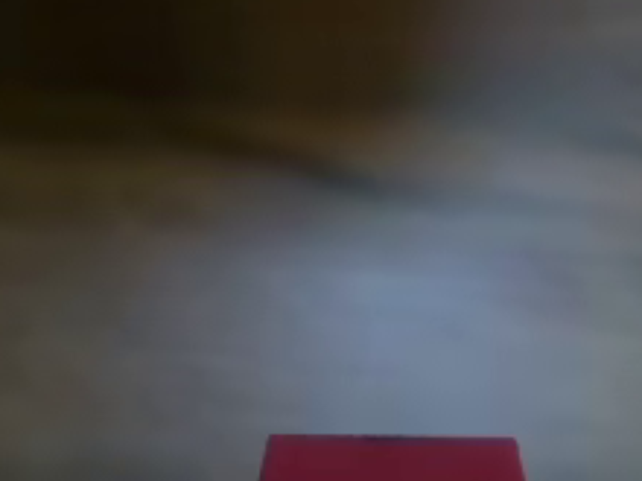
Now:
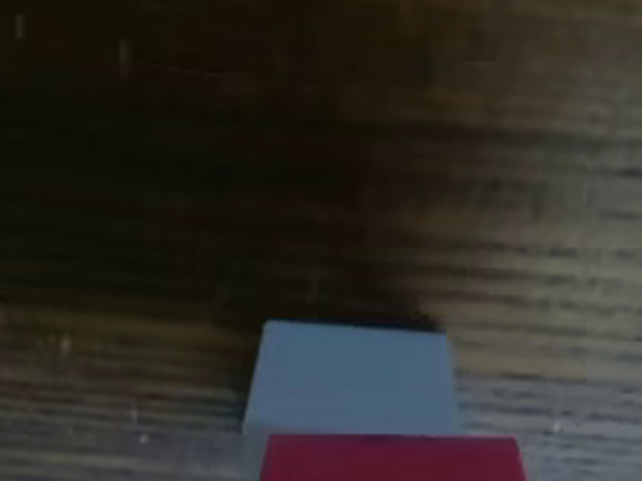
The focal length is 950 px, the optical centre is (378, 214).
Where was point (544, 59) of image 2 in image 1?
out of view
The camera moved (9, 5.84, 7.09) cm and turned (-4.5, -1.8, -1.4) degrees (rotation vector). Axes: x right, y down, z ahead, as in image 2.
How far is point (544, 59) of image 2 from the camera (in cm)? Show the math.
Match in image 1: out of view, so can't triangulate
Depth by eye ≈ 12.2 cm
